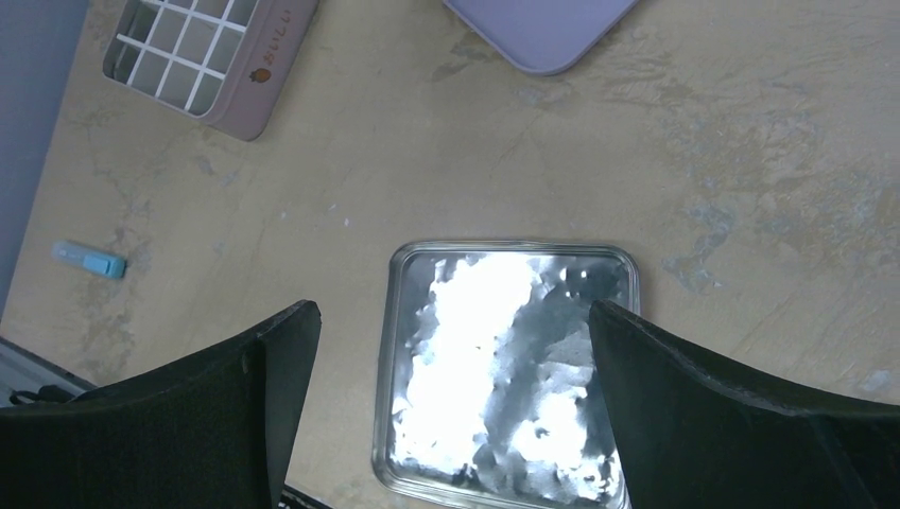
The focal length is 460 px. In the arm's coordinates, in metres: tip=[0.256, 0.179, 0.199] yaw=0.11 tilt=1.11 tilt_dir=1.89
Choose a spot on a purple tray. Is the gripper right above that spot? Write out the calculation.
Purple tray: at (541, 32)
Spot straight below the gripper: (561, 326)
Gap right in the image ~ -0.004 m
Gap up in the image ~ 0.224 m
Image right, in the arm's axes = (cos(yaw), sin(yaw)) = (cos(0.11), sin(0.11)) = (0.994, 0.110)
Image up, in the arm's axes = (-sin(yaw), cos(yaw)) = (-0.110, 0.994)
Move = gap right * image right + gap up * image up = -0.004 * (0.994, 0.110) + 0.224 * (-0.110, 0.994) = (-0.029, 0.222) m
Goal = tip + move = (0.256, 0.179) + (-0.029, 0.222) = (0.227, 0.401) m
Length of the move = sqrt((-0.029)**2 + 0.222**2) = 0.224 m
Lined up (within 0.02 m)? 0.224 >= 0.02, so no
